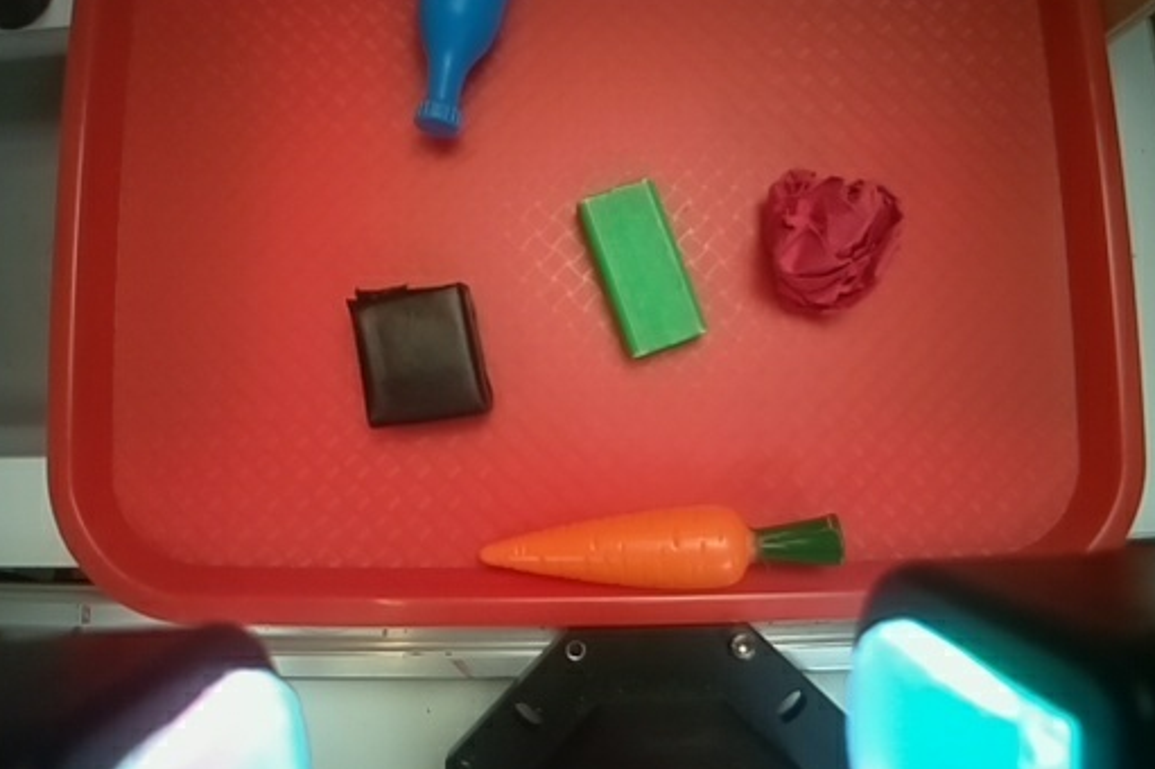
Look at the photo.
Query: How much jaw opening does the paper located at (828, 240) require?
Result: 46 millimeters
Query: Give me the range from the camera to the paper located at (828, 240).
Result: 273 millimeters
